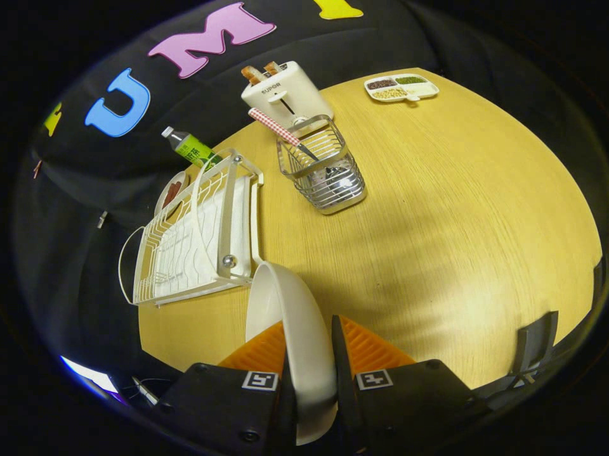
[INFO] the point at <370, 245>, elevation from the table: 0.0 cm
